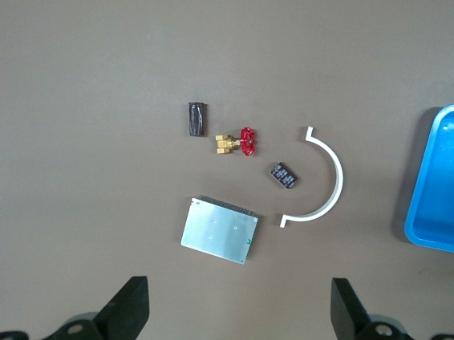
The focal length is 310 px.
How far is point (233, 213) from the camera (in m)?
0.585
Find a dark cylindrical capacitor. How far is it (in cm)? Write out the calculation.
Position in the image: (196, 107)
Opposite edges: (197, 103), (197, 135)
Size in pixels = 135 − 103 = 32 px
Physical size ≈ 6.0 cm
Distance from the camera = focal length × physical size ÷ size in pixels = 310 × 6.0 ÷ 32 = 58.1 cm
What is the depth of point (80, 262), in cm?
66.0
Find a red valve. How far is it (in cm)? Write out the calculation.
Position in the image: (249, 141)
Opposite edges: (247, 127), (247, 155)
Size in pixels = 155 − 127 = 28 px
Physical size ≈ 5.0 cm
Distance from the camera = focal length × physical size ÷ size in pixels = 310 × 5.0 ÷ 28 = 55.4 cm
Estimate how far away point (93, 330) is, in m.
0.104
